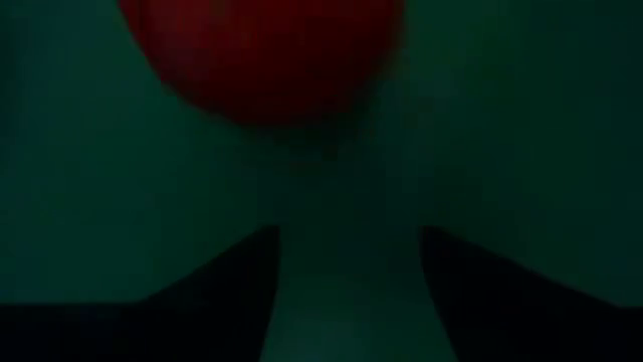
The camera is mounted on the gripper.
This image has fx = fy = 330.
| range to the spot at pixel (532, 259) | 12 cm |
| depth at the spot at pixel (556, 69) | 11 cm |
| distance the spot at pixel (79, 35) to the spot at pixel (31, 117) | 4 cm |
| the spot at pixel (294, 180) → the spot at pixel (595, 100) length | 11 cm |
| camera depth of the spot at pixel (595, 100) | 11 cm |
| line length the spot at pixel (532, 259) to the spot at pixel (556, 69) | 7 cm |
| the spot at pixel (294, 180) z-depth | 12 cm |
